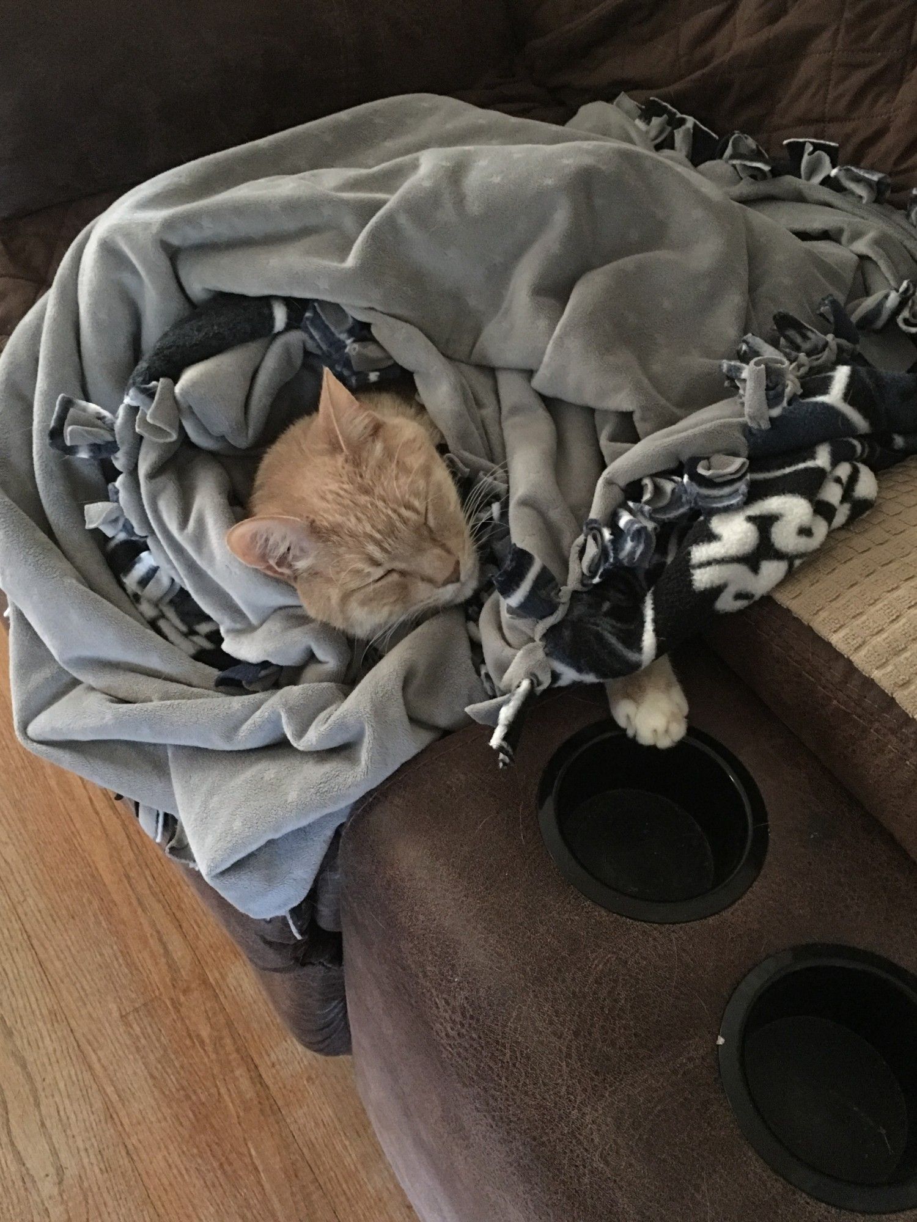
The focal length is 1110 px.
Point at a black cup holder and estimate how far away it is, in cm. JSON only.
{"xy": [653, 822], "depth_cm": 49.6}
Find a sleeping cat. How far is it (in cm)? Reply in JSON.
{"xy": [387, 534], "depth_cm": 53.8}
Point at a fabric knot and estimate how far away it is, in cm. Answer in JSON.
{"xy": [763, 386], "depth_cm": 47.7}
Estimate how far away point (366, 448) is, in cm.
53.3
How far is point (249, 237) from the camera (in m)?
0.55
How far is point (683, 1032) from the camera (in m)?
0.39
